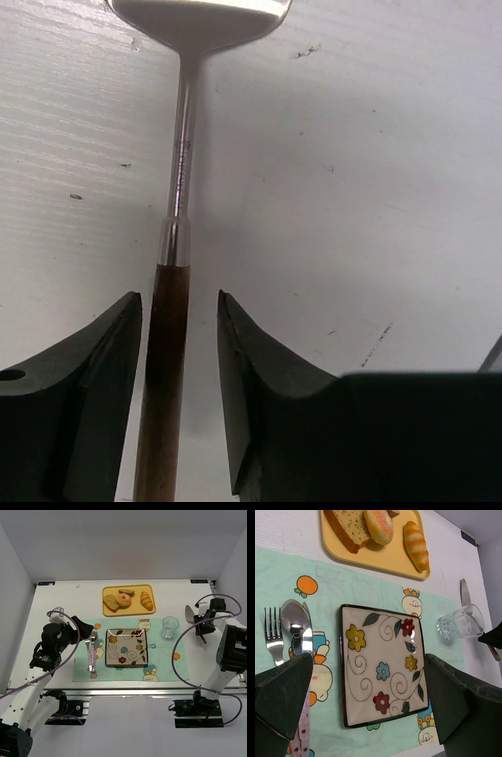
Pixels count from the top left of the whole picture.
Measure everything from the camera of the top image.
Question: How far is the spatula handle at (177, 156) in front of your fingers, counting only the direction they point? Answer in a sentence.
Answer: Ignoring sideways offset, the spatula handle at (177, 156) is ahead of the fingertips along the approach axis by 3.6 centimeters.

